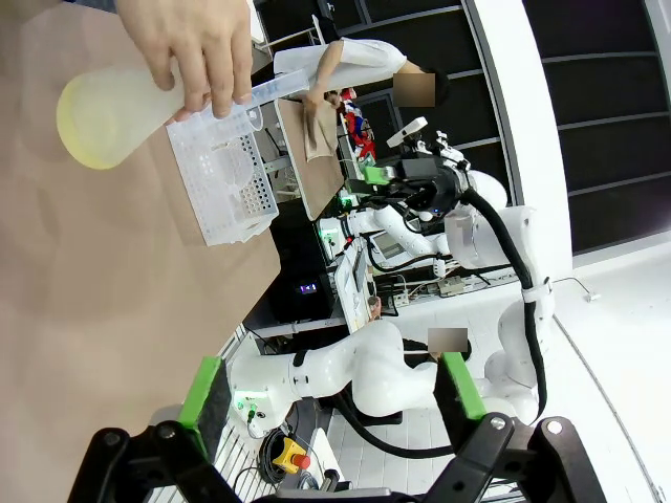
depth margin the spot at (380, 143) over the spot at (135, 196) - 405 centimetres
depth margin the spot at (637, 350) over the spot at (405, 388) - 194 centimetres
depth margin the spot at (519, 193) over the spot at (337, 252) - 217 centimetres
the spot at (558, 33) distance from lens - 333 centimetres
